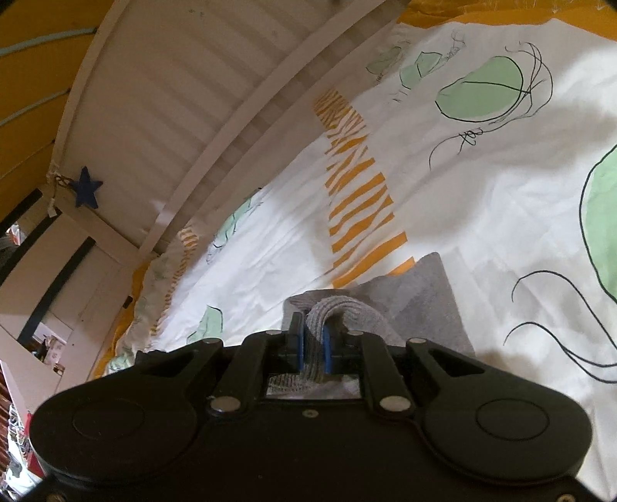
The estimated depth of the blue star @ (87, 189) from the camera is 44.3 inches.
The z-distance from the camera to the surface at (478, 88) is 9.9 inches.
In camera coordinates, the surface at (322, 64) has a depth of 32.5 inches.
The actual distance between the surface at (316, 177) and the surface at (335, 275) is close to 10.0 inches.
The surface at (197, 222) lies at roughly 46.1 inches from the camera.
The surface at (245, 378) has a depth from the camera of 2.6 inches.
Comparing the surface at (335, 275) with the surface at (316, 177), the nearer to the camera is the surface at (335, 275).
